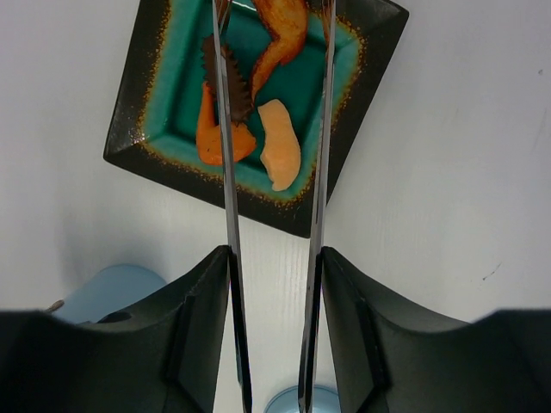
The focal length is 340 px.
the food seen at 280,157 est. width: 3.0 cm
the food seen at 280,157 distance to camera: 29.7 cm
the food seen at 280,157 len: 7.8 cm
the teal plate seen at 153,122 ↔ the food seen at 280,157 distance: 11.9 cm
